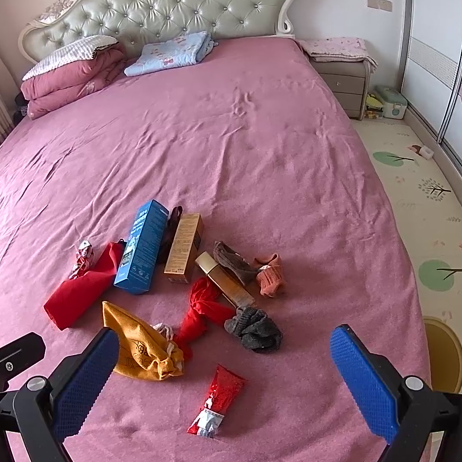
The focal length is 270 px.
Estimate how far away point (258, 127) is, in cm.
67.1
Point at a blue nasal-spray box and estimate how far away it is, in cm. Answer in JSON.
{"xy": [134, 276], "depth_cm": 40.7}
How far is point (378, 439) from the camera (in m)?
0.256
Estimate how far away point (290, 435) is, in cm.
28.5
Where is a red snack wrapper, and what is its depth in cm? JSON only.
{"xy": [225, 387], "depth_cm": 32.1}
